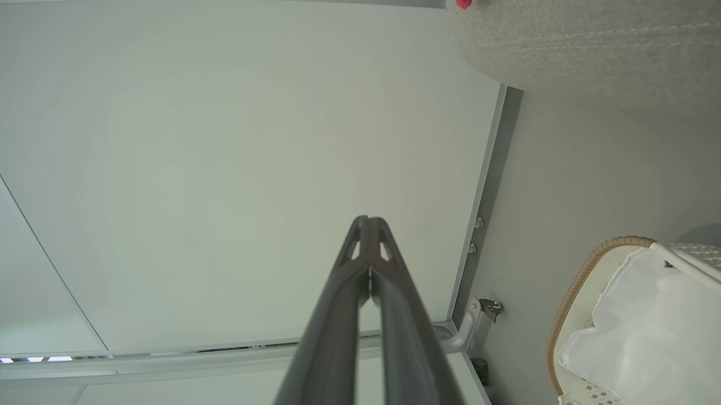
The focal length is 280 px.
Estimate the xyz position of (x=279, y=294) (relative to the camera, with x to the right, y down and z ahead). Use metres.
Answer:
(-0.262, 0.226, 0.872)

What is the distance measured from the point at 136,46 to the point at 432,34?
0.617 metres

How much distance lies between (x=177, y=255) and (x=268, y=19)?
0.647 metres

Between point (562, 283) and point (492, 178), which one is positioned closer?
point (562, 283)

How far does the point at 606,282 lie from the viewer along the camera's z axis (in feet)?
1.183

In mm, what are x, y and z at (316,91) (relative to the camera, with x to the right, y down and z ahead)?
(-101, -299, 615)

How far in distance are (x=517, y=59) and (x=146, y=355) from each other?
1282mm

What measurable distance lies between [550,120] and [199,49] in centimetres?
79.0

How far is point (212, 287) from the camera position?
835 millimetres

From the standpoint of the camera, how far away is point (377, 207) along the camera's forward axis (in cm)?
76.6

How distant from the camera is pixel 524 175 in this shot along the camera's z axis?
72.5 cm

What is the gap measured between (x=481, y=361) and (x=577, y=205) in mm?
627

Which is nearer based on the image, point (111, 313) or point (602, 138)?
point (602, 138)

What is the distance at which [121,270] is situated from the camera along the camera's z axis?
0.777 m

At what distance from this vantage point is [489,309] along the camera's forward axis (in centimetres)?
84.3

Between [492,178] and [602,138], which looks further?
[492,178]

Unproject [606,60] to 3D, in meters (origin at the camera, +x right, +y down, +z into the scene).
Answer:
(0.154, -0.103, 0.163)

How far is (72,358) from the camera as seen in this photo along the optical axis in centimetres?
83.6

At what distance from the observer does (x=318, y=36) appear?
1.857 feet

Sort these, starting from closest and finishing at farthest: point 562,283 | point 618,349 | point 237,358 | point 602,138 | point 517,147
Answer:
point 618,349 < point 602,138 < point 562,283 < point 517,147 < point 237,358

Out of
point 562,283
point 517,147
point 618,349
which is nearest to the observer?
point 618,349

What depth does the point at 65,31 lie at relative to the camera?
1.646 feet

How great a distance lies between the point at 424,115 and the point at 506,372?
0.768 metres
